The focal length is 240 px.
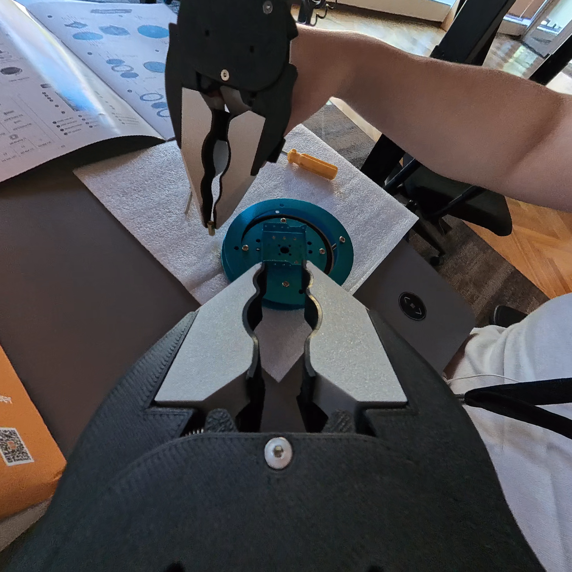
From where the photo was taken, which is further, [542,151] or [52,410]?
[542,151]

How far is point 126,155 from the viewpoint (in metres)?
0.260

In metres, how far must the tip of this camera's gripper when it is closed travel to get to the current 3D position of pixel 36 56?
0.388

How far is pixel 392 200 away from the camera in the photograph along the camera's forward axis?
35.4 cm

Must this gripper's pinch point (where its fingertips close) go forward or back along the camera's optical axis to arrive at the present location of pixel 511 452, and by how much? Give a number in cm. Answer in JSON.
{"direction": "forward", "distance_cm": 2.9}

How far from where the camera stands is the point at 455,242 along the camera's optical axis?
1573 millimetres

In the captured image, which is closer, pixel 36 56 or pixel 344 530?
pixel 344 530

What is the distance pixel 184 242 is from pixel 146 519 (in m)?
0.217

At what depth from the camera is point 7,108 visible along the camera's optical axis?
23.0cm

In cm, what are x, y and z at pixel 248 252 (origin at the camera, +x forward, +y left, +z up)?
(21.9, 3.4, 3.1)

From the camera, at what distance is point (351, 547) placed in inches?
1.53

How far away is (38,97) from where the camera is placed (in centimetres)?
24.4

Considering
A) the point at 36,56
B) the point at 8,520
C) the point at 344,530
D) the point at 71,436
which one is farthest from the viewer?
the point at 36,56

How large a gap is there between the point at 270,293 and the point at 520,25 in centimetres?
729.8

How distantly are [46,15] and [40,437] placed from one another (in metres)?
0.524

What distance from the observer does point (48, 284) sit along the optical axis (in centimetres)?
18.3

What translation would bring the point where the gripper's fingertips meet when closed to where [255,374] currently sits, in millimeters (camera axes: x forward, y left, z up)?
(-80, 9, -41)

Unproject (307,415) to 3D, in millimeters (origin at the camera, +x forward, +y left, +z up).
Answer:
(188, -16, -101)

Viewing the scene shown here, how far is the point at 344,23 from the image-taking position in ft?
10.466

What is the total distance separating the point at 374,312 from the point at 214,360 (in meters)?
0.062

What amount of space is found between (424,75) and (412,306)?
8.60 inches

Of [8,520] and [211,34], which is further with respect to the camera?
[211,34]

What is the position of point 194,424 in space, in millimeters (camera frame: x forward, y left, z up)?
(62, 24, -36)

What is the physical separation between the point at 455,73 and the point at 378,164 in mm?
529

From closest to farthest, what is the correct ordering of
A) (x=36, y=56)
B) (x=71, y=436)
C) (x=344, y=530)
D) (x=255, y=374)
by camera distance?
(x=344, y=530)
(x=255, y=374)
(x=71, y=436)
(x=36, y=56)

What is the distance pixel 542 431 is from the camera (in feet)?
0.574

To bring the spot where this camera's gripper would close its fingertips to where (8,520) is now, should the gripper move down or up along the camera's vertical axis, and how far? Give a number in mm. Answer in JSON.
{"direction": "down", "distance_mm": 106}
